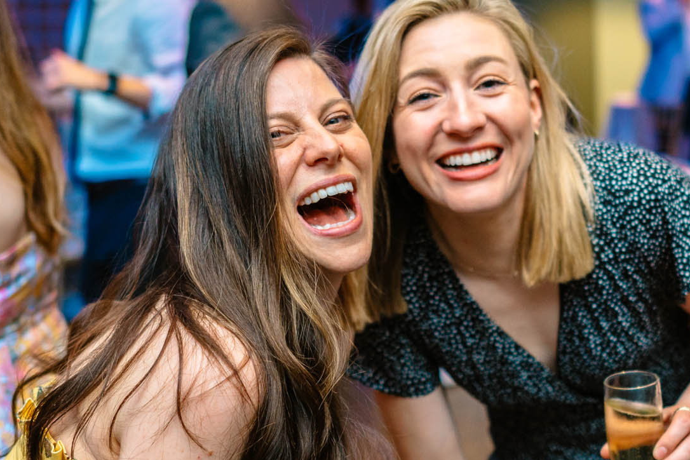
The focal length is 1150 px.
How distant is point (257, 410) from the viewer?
3.76 feet

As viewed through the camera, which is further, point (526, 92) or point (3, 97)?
point (3, 97)

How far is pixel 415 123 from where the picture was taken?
1.39 metres

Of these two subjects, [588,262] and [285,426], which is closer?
[285,426]

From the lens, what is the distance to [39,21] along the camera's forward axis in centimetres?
1101

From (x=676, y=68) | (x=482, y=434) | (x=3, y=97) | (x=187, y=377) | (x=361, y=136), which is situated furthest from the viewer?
(x=676, y=68)

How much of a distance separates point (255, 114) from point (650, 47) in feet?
23.5

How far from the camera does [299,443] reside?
122cm

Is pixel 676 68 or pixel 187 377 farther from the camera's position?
pixel 676 68

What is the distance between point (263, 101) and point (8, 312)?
71cm

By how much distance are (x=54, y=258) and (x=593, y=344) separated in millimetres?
879

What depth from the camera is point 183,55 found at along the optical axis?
129 inches

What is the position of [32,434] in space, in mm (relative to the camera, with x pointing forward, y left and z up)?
(1227, 328, -215)

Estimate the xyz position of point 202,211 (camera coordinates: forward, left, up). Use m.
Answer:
(1.23, 0.15, 0.02)

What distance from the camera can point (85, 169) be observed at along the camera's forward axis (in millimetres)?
3154

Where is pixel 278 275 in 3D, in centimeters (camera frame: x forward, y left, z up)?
(123, 7, -5)

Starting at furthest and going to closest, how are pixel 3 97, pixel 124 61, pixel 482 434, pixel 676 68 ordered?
pixel 676 68, pixel 482 434, pixel 124 61, pixel 3 97

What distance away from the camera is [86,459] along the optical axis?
1186mm

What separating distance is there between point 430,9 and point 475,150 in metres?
0.20

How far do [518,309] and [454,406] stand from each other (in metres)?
2.65

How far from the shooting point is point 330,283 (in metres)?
1.31

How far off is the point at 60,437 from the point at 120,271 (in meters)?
0.24

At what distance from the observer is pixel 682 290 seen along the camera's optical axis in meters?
1.49
